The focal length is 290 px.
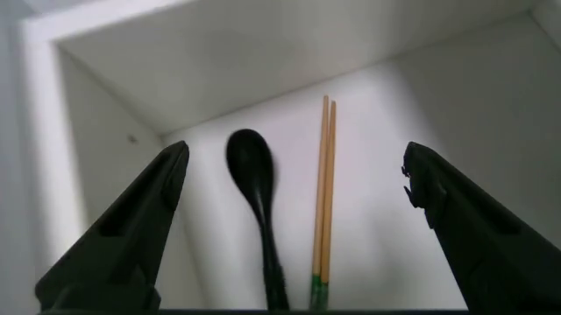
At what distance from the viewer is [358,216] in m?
0.234

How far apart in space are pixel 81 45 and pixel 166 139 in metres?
0.111

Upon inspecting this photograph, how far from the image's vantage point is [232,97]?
239 millimetres

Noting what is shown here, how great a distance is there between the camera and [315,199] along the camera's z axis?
23.7 cm

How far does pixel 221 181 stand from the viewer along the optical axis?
0.802ft

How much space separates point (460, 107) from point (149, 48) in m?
0.246

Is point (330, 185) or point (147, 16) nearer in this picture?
point (147, 16)

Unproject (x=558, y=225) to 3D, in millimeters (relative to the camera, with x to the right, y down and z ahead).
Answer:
(215, 52, 218)

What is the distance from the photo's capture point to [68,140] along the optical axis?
0.424 ft

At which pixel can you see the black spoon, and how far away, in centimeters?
[253, 175], 22.5 centimeters

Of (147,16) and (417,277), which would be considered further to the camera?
(417,277)

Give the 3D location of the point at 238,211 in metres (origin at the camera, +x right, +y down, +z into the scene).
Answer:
(-0.032, 0.044, 0.236)

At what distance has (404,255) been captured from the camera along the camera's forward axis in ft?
0.743

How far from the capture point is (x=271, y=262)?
21.6 cm

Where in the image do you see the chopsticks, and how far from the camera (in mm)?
(324, 201), 234 mm

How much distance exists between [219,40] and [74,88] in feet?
0.280

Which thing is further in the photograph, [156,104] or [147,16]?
[156,104]

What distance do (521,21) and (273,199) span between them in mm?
270

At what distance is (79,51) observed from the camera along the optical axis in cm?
15.5
